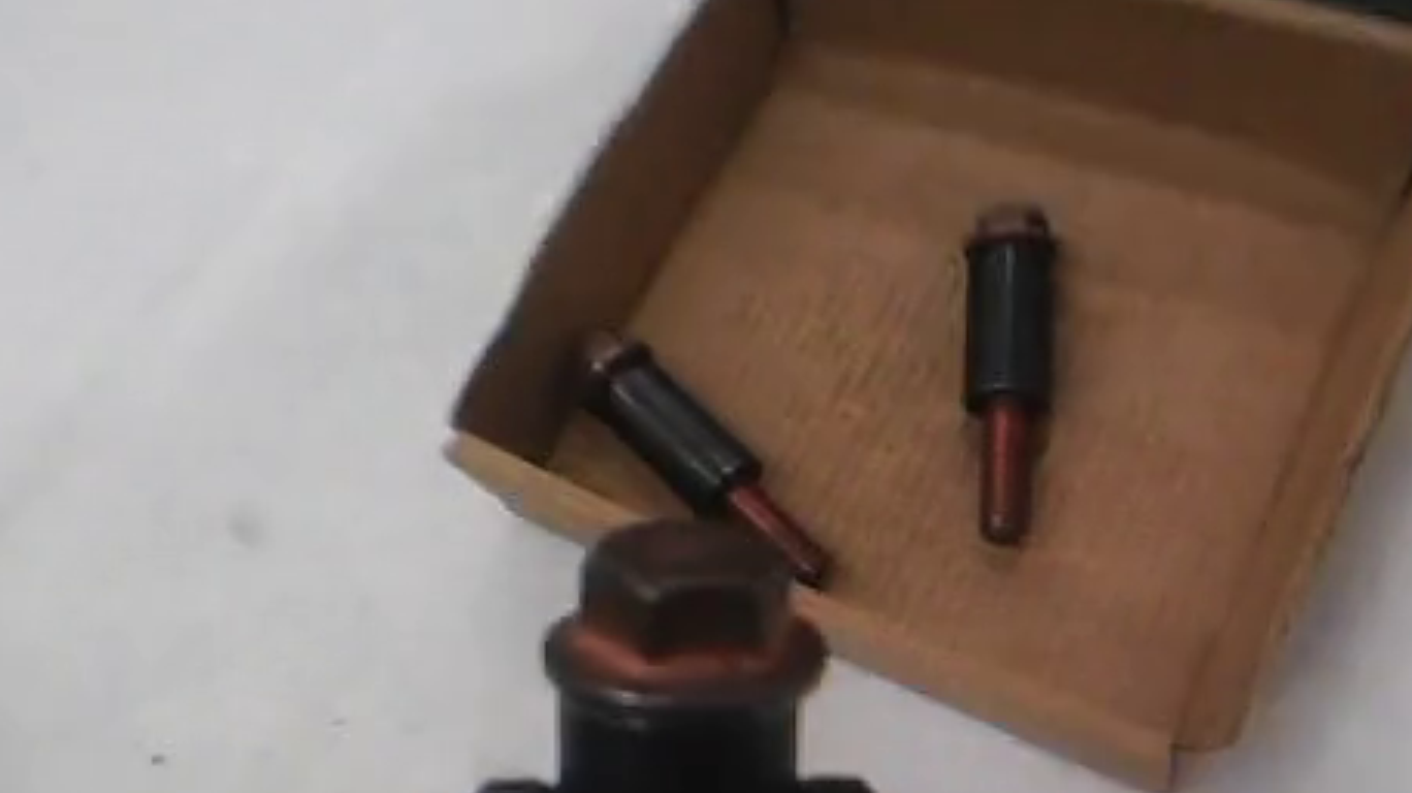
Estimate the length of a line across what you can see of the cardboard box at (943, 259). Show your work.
Physical span ≈ 16.4 cm
Opposite edges: (624, 121), (1363, 441)
Span in the image = √((1363 − 624)² + (441 − 121)²) = 805 px
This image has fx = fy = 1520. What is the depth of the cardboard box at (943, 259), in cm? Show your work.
Depth = focal length × physical span ÷ span in the image = 1520 × 16.4 ÷ 805 = 31.0 cm
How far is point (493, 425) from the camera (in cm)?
31.2
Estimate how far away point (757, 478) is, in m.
0.31
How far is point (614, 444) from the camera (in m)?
0.33
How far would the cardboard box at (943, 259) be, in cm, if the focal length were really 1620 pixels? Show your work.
Depth = focal length × physical span ÷ span in the image = 1620 × 16.4 ÷ 805 = 33.0 cm
